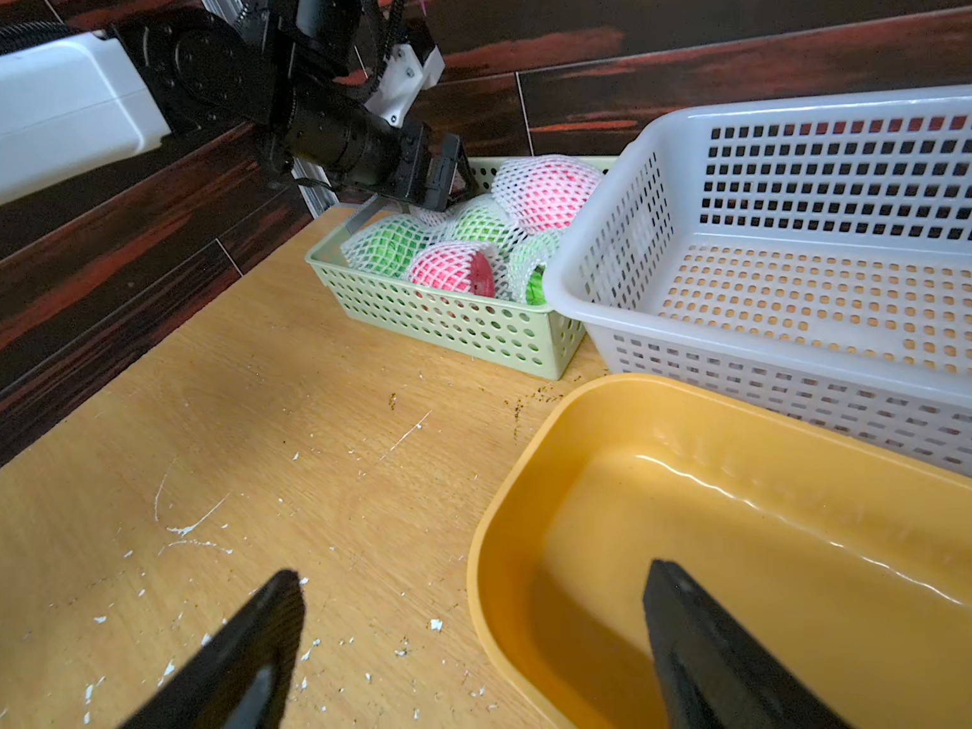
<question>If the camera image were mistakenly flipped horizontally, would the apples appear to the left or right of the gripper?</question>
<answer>left</answer>
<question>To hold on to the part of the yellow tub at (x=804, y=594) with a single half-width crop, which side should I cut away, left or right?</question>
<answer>left</answer>
